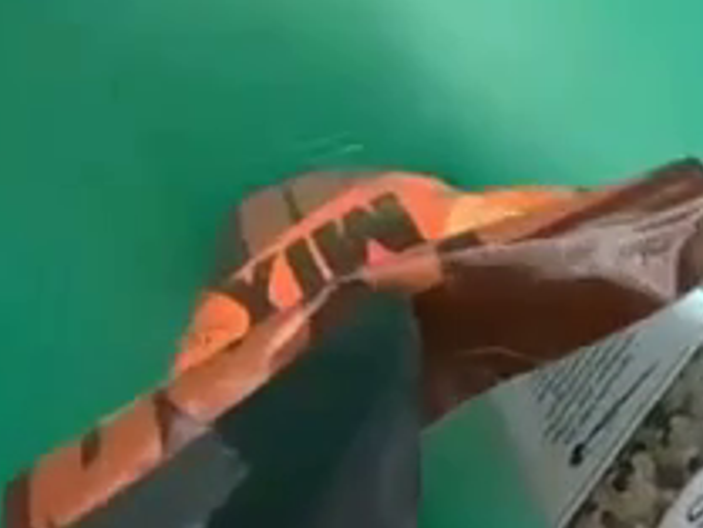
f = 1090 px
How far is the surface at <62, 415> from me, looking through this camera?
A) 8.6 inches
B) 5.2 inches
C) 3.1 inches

A

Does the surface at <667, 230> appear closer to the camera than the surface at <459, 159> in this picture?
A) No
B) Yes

B

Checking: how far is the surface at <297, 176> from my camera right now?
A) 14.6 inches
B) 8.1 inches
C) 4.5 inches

B

